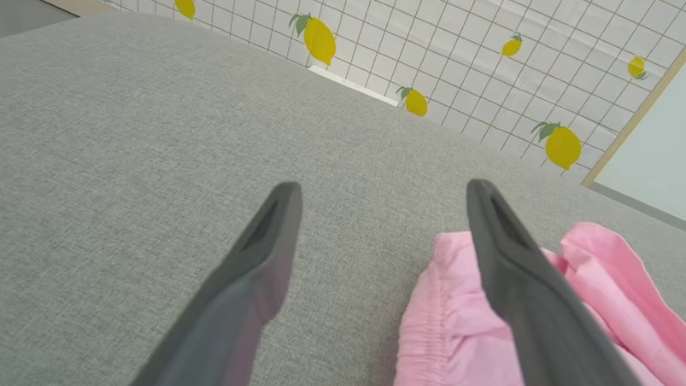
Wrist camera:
What's the depth of point (x=28, y=43) in this frame? -> approximately 34.0 cm
camera to point (x=314, y=337) distance pls -> approximately 20.2 cm
Depth reading at point (x=130, y=201)? -> approximately 23.3 cm
What's the straight distance from point (x=126, y=311) over to point (x=130, y=201)? -> approximately 6.8 cm
Checking: how far is point (x=126, y=311) from my camera right now? -> approximately 18.9 cm
